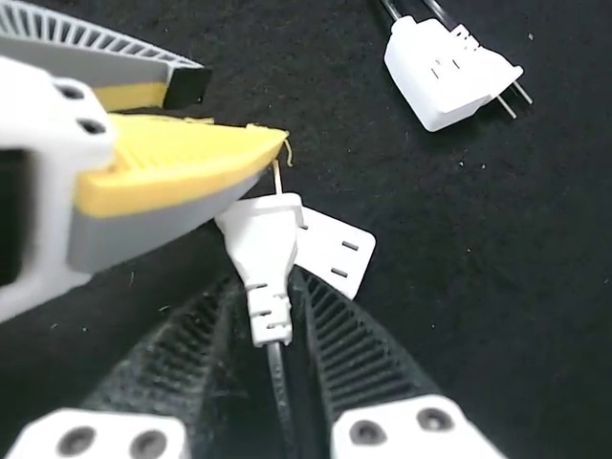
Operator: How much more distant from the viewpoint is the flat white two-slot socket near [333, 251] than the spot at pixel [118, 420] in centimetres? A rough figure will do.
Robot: 9
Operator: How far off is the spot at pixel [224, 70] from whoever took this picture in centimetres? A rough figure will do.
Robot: 21
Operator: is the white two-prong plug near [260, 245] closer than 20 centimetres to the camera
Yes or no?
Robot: yes
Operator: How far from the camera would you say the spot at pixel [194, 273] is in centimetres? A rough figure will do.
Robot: 18
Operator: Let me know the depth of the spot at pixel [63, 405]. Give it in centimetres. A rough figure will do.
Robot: 17
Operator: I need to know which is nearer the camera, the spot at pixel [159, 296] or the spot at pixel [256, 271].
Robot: spot at pixel [256, 271]
